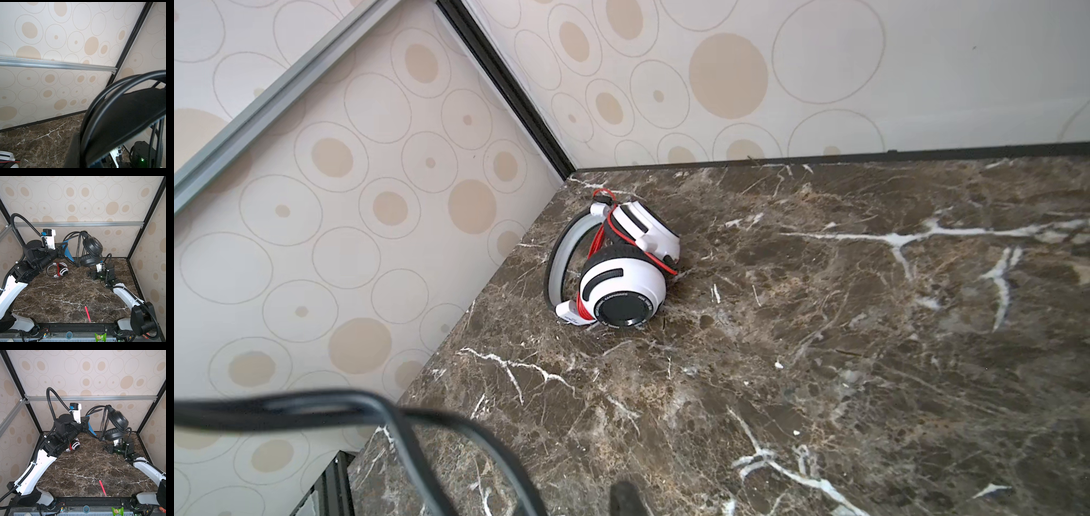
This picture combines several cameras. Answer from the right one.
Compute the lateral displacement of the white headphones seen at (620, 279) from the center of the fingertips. Measured sideways from the fingers, the position of the white headphones seen at (620, 279) is 49mm right.
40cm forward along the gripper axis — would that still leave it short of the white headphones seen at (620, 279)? no
